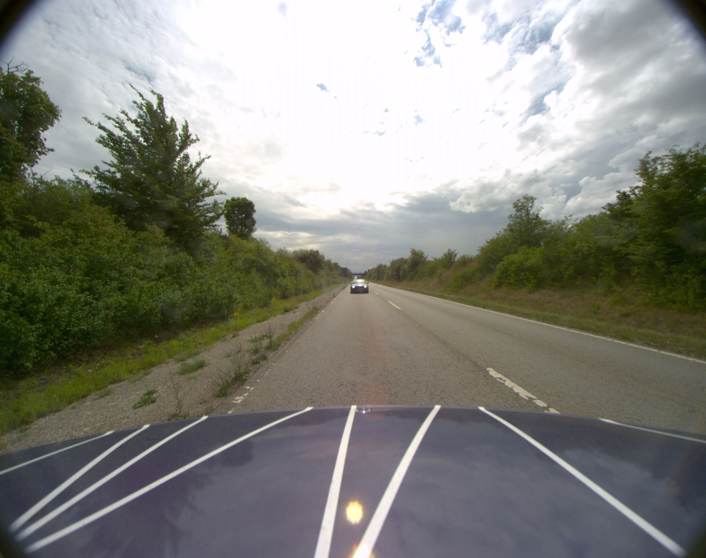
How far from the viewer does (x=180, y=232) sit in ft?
43.2

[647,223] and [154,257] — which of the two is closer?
[154,257]

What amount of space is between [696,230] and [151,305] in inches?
659

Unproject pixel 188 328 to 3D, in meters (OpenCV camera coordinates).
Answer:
(-5.38, 1.52, 8.06)

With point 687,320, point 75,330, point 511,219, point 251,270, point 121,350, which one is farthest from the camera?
point 511,219

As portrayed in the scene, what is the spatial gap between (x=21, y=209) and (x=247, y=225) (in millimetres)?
15625

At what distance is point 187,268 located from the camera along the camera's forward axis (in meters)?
9.69

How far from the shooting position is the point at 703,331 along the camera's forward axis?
664cm

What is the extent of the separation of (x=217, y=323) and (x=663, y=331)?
47.9 ft

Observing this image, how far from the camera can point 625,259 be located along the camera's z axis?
37.5 feet

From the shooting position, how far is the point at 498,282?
18.1m

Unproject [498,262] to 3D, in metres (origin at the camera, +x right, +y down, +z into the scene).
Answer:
(12.32, -1.65, 21.17)

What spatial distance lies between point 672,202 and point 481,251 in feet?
53.5

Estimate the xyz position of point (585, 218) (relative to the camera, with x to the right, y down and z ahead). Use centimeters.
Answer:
(1411, -388, 1513)

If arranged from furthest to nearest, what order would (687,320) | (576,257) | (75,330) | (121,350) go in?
(576,257) > (687,320) > (121,350) > (75,330)

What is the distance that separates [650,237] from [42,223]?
1976cm

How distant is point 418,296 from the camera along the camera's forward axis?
2017cm

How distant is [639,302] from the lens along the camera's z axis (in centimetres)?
892

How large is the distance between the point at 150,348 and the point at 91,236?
384cm

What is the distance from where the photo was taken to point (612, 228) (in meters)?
12.1

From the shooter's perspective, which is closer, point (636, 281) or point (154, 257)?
point (154, 257)

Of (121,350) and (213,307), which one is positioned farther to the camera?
(213,307)

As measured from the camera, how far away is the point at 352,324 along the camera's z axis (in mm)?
8853
